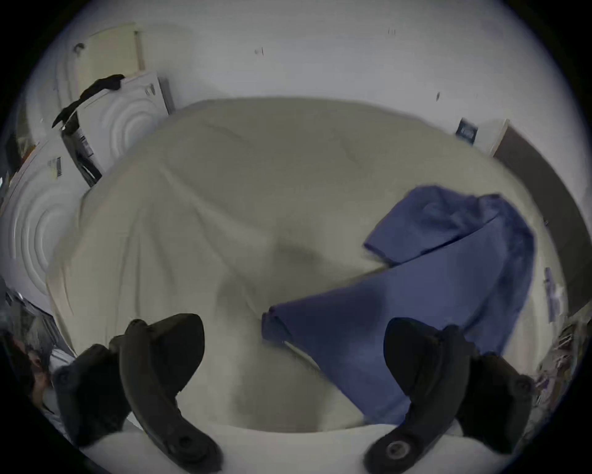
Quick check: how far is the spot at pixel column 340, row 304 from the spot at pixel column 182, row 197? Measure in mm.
Approximately 258 mm

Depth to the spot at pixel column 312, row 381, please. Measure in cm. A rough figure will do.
Approximately 11 cm

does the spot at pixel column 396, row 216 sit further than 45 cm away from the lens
No

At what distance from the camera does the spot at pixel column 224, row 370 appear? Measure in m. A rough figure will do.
Approximately 0.11 m

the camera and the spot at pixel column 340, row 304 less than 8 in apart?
Yes

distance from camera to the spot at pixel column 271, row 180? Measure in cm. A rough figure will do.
Approximately 24 cm

